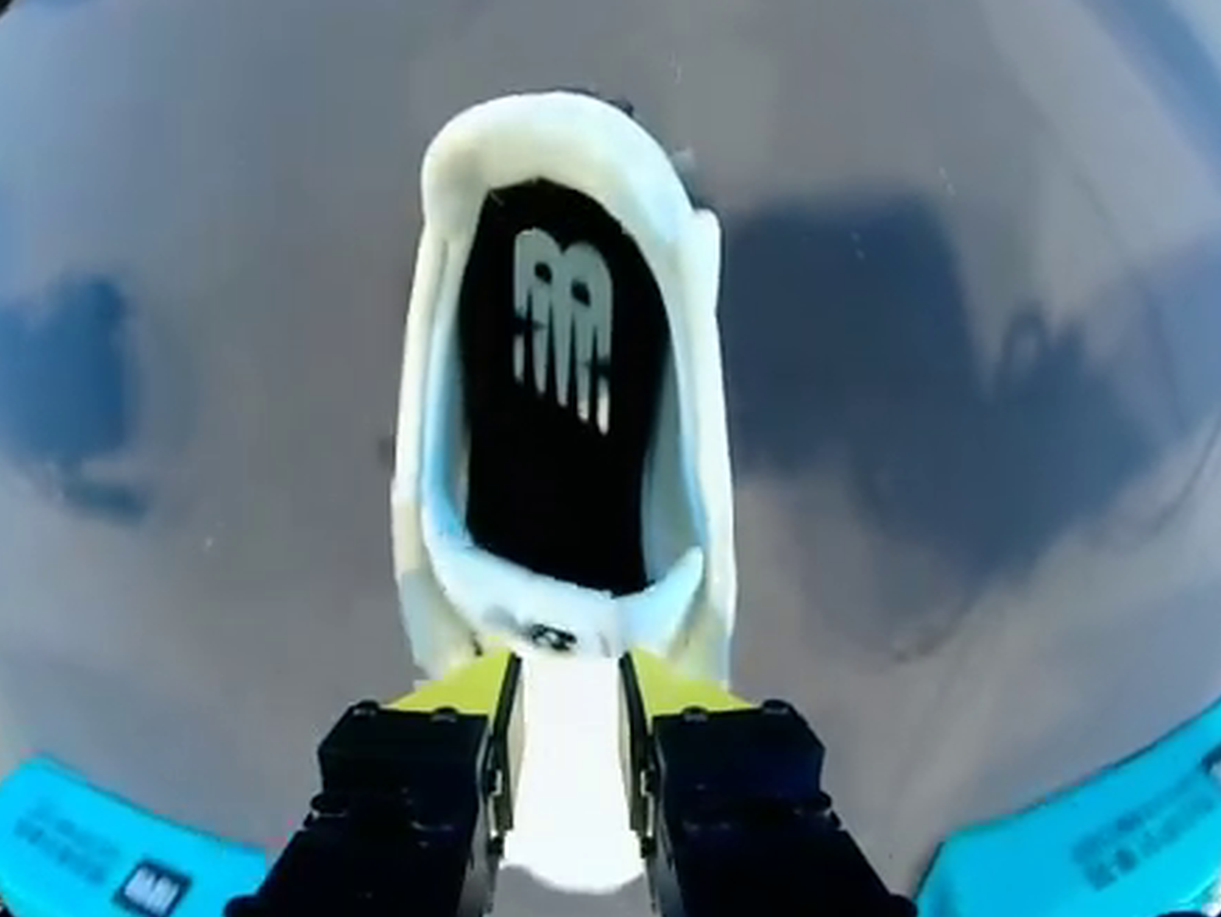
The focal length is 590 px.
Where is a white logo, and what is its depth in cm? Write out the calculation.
Pixel: (561, 288)
Opposite edges: (525, 330), (609, 330)
Apparent span = 609 − 525 = 84 px
True span ≈ 2.4 cm
Distance = focal length × true span ÷ apparent span = 590 × 2.4 ÷ 84 = 16.9 cm
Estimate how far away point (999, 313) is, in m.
0.194
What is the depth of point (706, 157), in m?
0.196
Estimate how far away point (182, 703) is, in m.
0.267
